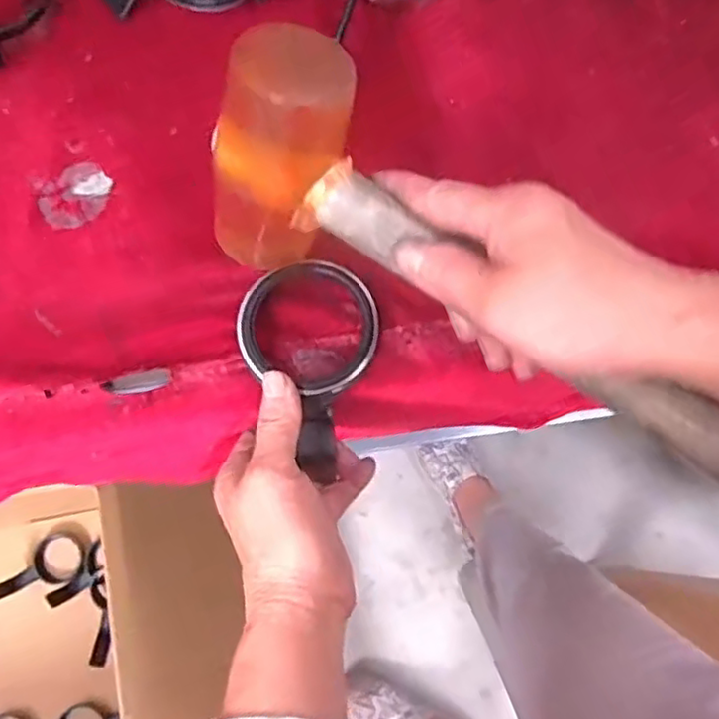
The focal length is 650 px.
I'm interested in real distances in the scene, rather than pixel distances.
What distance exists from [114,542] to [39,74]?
1.418 feet

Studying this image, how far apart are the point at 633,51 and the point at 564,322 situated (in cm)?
26.0

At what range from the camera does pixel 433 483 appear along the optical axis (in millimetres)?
1034

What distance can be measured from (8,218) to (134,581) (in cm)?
40.4

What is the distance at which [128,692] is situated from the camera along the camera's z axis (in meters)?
0.603

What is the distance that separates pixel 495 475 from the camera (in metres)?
1.082

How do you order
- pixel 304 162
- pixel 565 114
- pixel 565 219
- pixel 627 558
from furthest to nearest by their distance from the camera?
pixel 627 558, pixel 565 114, pixel 304 162, pixel 565 219

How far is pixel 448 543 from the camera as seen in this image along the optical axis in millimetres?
1027

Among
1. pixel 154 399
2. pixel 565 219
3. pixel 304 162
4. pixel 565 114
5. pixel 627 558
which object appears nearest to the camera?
pixel 565 219

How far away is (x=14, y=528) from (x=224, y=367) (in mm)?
851

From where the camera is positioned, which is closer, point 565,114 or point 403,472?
point 565,114

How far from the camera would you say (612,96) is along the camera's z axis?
0.388m

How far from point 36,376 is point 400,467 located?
0.781 metres

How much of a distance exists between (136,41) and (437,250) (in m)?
0.248

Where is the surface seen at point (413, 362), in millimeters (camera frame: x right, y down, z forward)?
(28, 1, 349)

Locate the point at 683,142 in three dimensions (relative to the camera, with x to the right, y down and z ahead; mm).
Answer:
(190, -128, 383)

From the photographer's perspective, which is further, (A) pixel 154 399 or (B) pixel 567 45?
(B) pixel 567 45

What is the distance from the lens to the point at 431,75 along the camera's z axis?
1.272ft

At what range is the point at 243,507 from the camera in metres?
0.289

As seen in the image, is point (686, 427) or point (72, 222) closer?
point (686, 427)

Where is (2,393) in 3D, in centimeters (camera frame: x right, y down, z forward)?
(-18.3, 1.7, 33.1)

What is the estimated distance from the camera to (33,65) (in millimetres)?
368

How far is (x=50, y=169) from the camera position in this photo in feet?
1.174
